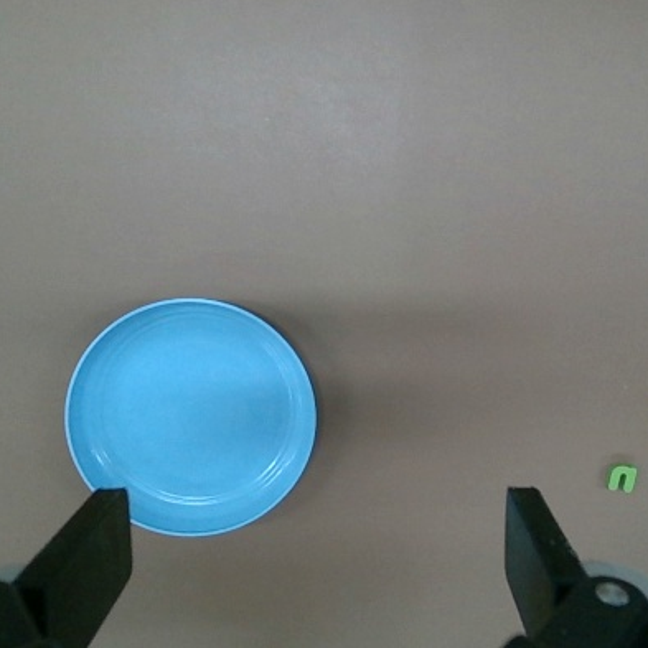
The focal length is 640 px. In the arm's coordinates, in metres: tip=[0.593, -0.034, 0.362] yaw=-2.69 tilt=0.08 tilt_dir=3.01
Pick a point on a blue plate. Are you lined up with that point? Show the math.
Blue plate: pixel (192, 419)
Going straight down, the gripper lands at: (316, 275)
Offset right in the picture ~ -0.106 m
Offset up in the picture ~ -0.118 m
Picture right, in the arm's axes = (cos(yaw), sin(yaw)) = (cos(-2.69), sin(-2.69)) = (-0.900, -0.436)
Picture up, in the arm's axes = (-sin(yaw), cos(yaw)) = (0.436, -0.900)
Move = offset right * picture right + offset up * picture up = -0.106 * (-0.900, -0.436) + (-0.118) * (0.436, -0.900) = (0.044, 0.152) m
Target = tip + move = (0.593, -0.034) + (0.044, 0.152) = (0.637, 0.118) m
Length of the move = sqrt(0.044**2 + 0.152**2) = 0.158 m
Lined up (within 0.02 m)? 0.158 >= 0.02, so no
